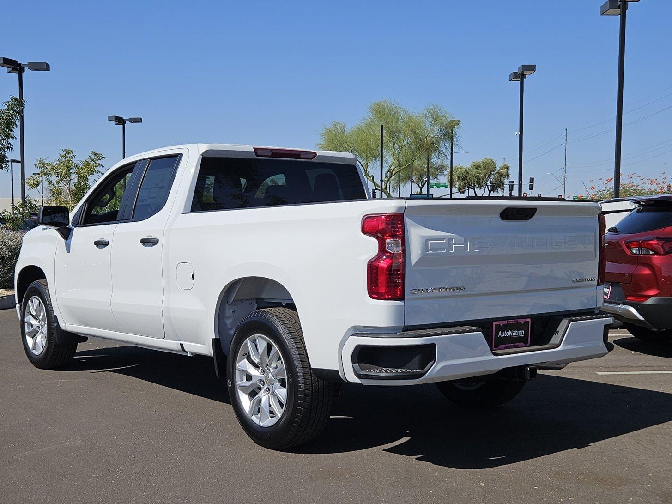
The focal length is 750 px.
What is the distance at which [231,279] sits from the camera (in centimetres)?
511

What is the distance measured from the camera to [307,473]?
4.45 metres

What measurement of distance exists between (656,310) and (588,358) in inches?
136

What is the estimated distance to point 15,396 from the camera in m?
6.46

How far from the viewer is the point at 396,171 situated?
203 ft

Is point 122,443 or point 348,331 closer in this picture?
point 348,331

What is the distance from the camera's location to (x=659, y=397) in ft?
21.0

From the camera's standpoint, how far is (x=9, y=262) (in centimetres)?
1749

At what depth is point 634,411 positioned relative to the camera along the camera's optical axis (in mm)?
5919

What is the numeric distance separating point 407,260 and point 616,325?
417 cm

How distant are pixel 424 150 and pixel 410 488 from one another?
192ft

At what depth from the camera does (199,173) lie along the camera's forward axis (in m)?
6.01

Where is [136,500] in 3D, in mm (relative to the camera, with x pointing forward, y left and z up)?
(4006, 1074, -1335)

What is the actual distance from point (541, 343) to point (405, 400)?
181 centimetres

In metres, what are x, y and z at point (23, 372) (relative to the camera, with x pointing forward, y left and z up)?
(7.57, 3.17, -1.22)

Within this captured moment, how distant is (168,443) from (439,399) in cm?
245

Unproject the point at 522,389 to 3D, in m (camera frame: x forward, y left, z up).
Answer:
(6.37, -1.58, -1.16)

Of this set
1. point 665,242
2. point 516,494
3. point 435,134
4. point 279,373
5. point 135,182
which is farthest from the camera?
point 435,134

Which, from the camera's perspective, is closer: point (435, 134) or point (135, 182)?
point (135, 182)

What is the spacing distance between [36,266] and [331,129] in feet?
186

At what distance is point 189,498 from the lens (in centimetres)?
404

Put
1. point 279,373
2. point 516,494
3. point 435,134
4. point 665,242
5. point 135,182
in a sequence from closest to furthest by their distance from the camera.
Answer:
point 516,494, point 279,373, point 135,182, point 665,242, point 435,134
